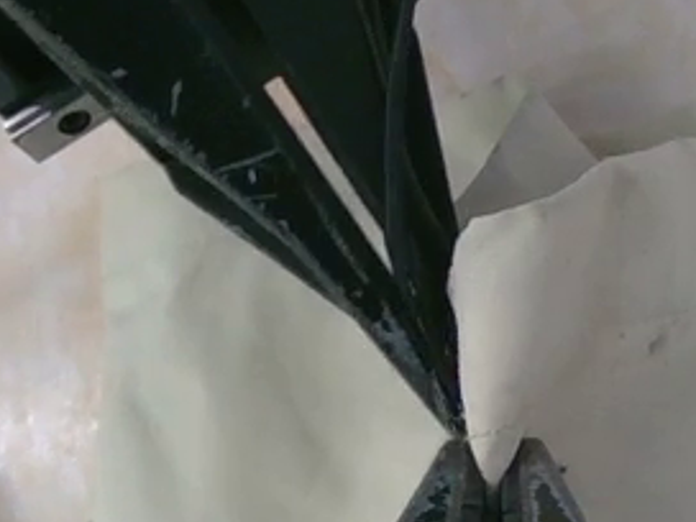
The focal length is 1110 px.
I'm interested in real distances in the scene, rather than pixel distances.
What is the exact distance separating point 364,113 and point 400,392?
0.372 ft

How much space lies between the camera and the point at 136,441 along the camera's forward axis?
0.900 ft

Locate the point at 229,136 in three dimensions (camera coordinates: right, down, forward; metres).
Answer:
(-0.015, -0.016, 0.149)

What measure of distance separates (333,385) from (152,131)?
121 mm

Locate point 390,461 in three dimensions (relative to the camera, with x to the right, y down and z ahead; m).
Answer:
(0.010, 0.045, 0.248)

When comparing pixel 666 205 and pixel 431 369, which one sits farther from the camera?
pixel 666 205

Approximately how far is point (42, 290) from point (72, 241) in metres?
0.017

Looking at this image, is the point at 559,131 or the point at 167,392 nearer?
the point at 559,131

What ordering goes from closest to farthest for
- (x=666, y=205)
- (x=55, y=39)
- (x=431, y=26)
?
(x=55, y=39), (x=666, y=205), (x=431, y=26)

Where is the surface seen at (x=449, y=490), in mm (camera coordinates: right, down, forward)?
(11, 25, 121)

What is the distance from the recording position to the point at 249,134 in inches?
5.90

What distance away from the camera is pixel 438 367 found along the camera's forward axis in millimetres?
161

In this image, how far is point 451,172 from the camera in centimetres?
24.1

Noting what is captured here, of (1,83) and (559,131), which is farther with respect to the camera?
(559,131)

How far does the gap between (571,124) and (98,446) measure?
13.8 cm

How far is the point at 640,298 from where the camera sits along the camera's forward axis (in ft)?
0.725

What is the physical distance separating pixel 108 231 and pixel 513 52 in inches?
4.88

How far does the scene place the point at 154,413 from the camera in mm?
274

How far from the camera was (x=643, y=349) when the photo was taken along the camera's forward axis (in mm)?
222

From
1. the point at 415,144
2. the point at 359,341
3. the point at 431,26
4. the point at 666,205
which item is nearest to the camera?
the point at 415,144

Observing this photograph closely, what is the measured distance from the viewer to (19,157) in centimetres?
36.5

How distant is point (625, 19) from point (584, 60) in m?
0.013

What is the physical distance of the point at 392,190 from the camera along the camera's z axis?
0.502ft
